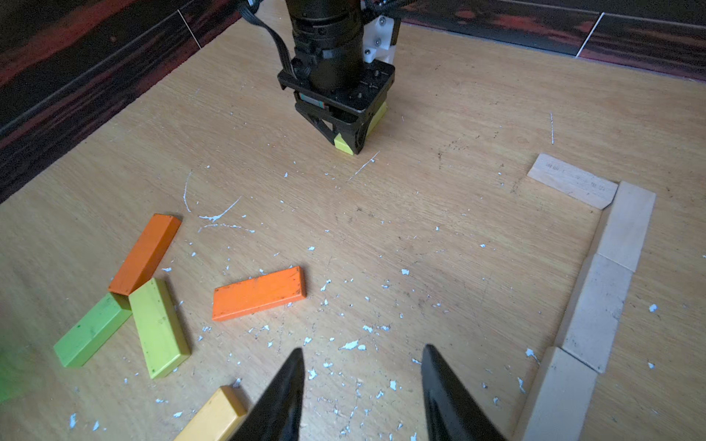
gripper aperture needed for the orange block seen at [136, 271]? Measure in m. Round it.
0.03 meters.
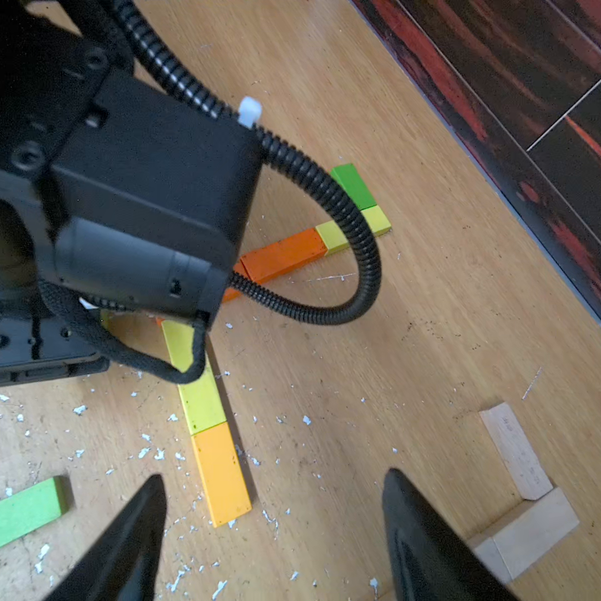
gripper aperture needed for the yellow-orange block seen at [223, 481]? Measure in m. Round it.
0.03 meters.
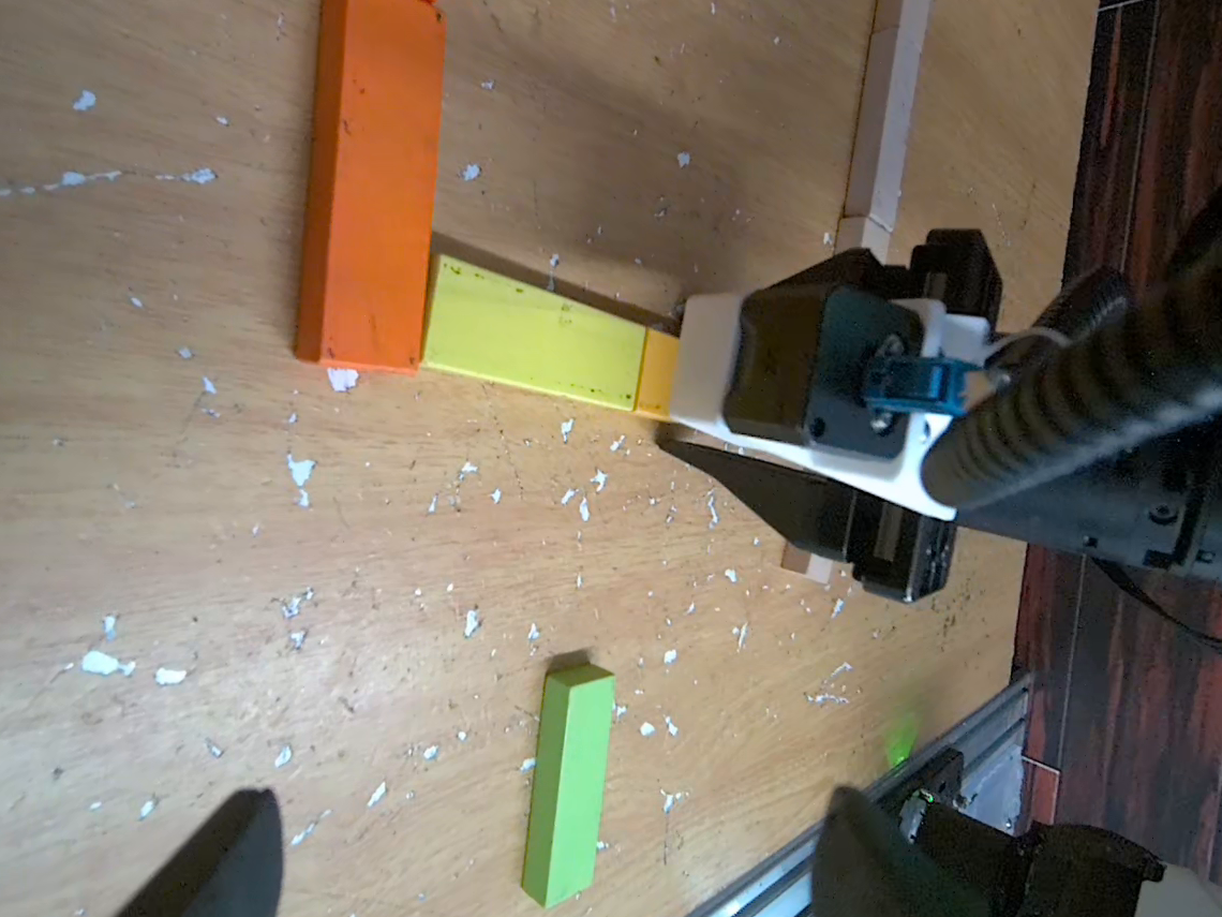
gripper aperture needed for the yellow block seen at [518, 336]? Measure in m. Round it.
0.03 meters.
